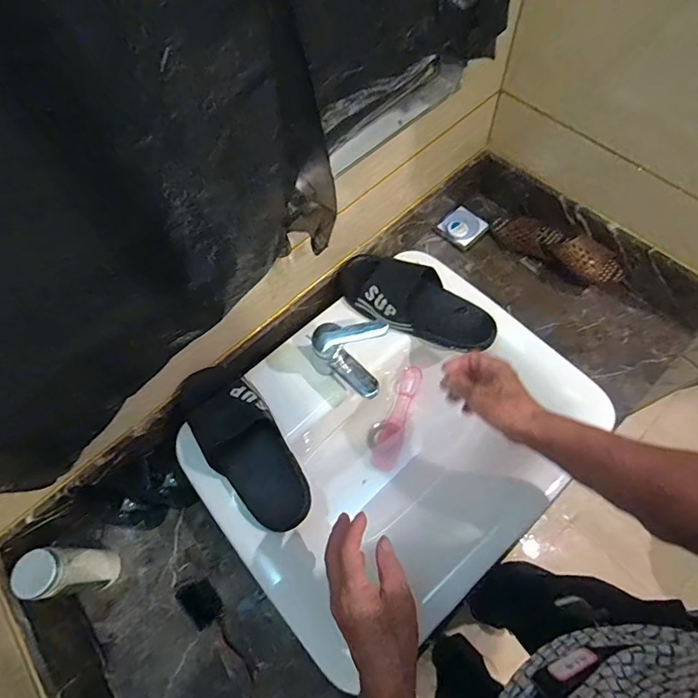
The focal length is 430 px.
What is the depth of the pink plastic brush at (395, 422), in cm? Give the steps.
Edge pixels: (411, 366), (377, 469)
Real size across the line of sight ≈ 19.0 cm
Apparent size = sqrt((411 - 377)^2 + (469 - 366)^2) = 108 px
Distance from the camera = focal length * real size / apparent size = 430 * 19.0 / 108 = 75.6 cm
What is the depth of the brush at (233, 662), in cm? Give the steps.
Edge pixels: (181, 583), (253, 691)
Real size across the line of sight ≈ 18.8 cm
Apparent size = sqrt((253 - 181)^2 + (691 - 583)^2) = 130 px
Distance from the camera = focal length * real size / apparent size = 430 * 18.8 / 130 = 62.2 cm
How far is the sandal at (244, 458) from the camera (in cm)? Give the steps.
Edge pixels: (202, 369), (289, 531)
Real size across the line of sight ≈ 26.8 cm
Apparent size = sqrt((289 - 202)^2 + (531 - 369)^2) = 184 px
Distance from the camera = focal length * real size / apparent size = 430 * 26.8 / 184 = 62.6 cm
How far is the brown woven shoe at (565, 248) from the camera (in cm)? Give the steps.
Edge pixels: (497, 220), (623, 278)
Real size across the line of sight ≈ 27.0 cm
Apparent size = sqrt((623 - 497)^2 + (278 - 220)^2) = 139 px
Distance from the camera = focal length * real size / apparent size = 430 * 27.0 / 139 = 83.5 cm
